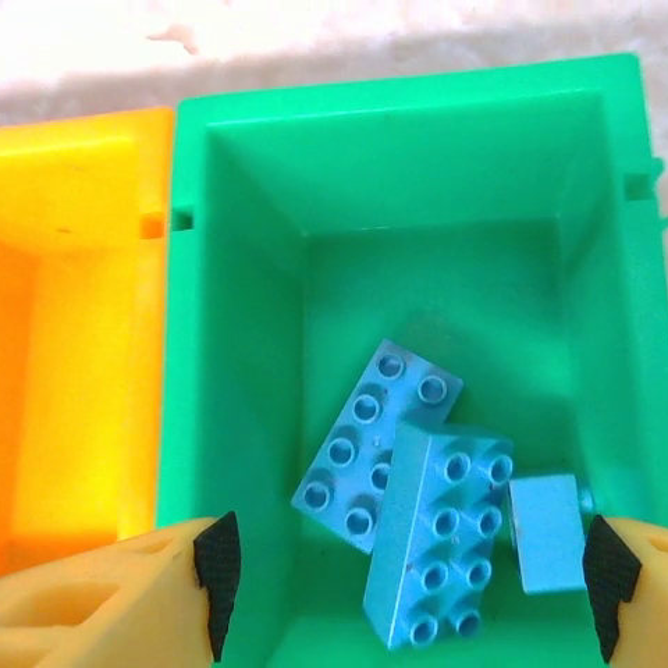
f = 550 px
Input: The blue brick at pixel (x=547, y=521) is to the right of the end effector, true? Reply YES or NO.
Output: YES
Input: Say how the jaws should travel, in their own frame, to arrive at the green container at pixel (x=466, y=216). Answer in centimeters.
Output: In the end effector's own frame, reaching the green container at pixel (x=466, y=216) takes a move of 2.2 centimeters right, 2.5 centimeters up and 13.5 centimeters forward.
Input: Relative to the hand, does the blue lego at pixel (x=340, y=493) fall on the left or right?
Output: That's left.
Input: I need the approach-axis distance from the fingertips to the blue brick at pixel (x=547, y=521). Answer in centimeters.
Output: The blue brick at pixel (x=547, y=521) is 5.0 centimeters ahead.
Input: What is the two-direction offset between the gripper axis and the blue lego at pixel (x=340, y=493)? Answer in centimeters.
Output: The alignment correction needed for the blue lego at pixel (x=340, y=493) in the end effector's frame is 2.2 centimeters left and 5.0 centimeters down.
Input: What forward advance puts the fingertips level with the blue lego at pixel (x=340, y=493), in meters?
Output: I'd say 0.070 meters.
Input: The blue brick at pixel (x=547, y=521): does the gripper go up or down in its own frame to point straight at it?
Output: In the gripper's frame, pointing straight at the blue brick at pixel (x=547, y=521) requires the gripper to move down.
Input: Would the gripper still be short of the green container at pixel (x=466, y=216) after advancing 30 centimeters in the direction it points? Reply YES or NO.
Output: NO
